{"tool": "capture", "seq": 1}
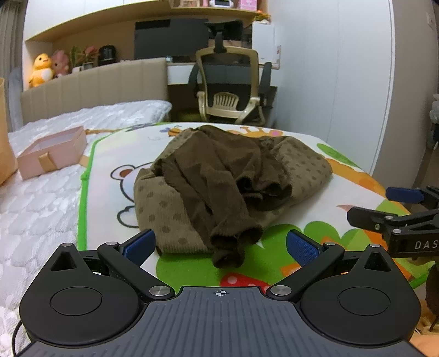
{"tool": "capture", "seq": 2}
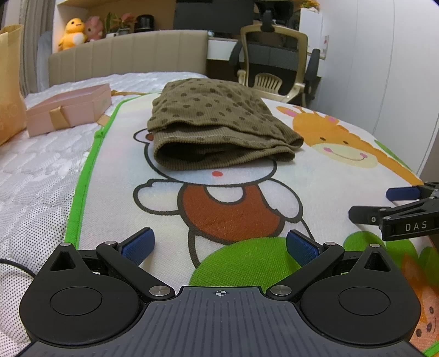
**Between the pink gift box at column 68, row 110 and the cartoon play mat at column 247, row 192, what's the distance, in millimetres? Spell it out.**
Four hundred fourteen millimetres.

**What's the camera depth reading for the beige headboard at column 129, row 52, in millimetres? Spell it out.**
One thousand two hundred two millimetres.

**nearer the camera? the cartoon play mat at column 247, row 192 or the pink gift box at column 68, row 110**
The cartoon play mat.

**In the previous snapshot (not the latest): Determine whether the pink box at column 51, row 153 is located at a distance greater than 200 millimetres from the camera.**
Yes.

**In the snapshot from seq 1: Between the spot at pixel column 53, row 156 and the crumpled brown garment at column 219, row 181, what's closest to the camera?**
The crumpled brown garment at column 219, row 181.

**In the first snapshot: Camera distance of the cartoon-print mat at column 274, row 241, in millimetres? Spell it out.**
Two hundred fifty-one millimetres.

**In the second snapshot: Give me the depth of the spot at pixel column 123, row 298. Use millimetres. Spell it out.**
Fifty-four millimetres.

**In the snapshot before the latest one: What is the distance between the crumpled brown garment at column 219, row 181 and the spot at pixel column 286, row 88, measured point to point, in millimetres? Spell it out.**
One thousand five hundred thirty-five millimetres.

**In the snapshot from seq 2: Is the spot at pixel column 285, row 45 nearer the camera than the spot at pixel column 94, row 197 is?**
No.

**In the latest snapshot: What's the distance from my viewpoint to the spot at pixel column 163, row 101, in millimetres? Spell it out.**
Two hundred eighty-nine millimetres.

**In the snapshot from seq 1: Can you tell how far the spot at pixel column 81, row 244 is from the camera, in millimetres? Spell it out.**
Two hundred one millimetres.

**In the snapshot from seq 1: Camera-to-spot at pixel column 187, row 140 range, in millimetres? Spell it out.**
Four hundred twenty-three millimetres.

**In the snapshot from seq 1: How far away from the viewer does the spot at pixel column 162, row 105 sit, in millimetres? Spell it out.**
One thousand two hundred twenty-three millimetres.

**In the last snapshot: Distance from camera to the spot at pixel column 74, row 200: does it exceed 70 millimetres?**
Yes.

